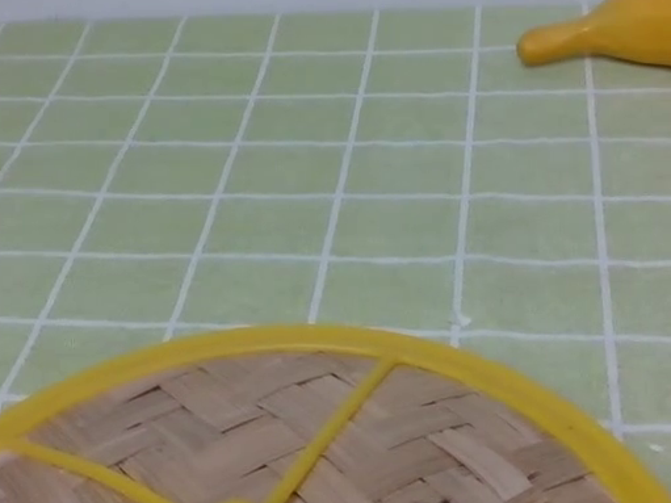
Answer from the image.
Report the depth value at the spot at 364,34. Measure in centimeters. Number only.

53.0

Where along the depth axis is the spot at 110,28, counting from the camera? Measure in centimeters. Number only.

55.0

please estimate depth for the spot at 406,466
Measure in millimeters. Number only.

308

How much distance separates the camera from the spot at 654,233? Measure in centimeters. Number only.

40.0

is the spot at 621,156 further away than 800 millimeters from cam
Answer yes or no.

no

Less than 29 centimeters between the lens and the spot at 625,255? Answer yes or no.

no

